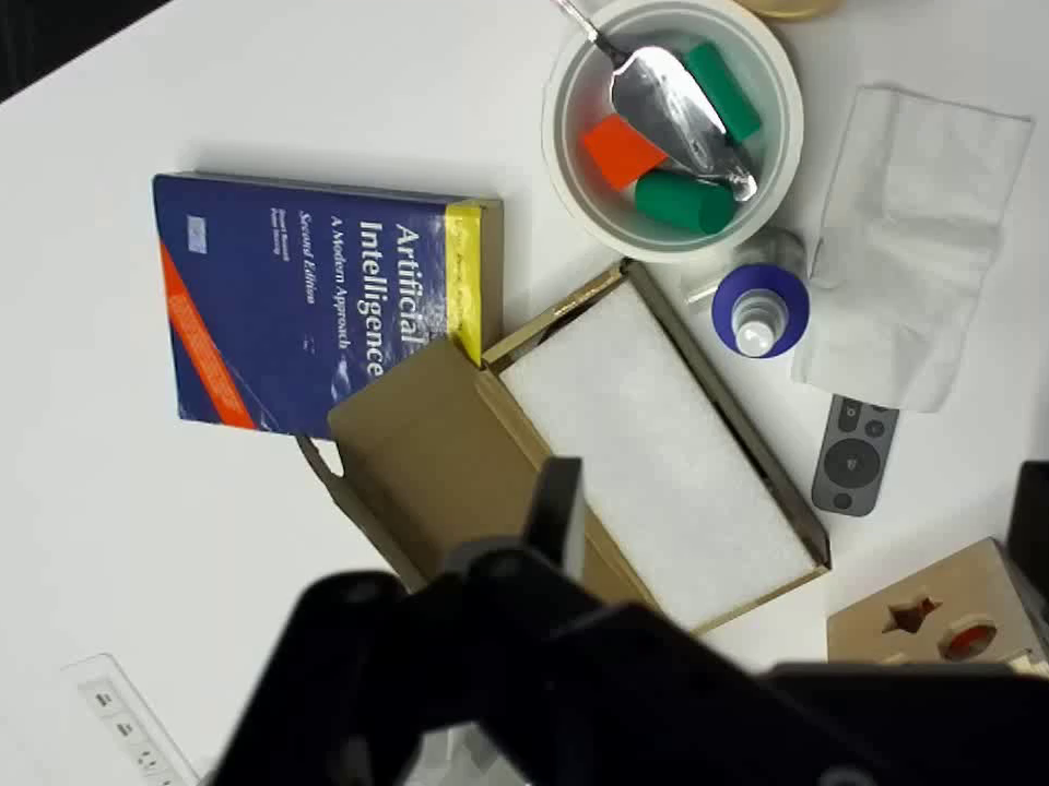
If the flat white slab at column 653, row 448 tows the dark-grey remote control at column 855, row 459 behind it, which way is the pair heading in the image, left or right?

left

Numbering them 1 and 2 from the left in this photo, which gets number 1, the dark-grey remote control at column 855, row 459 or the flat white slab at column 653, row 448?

the flat white slab

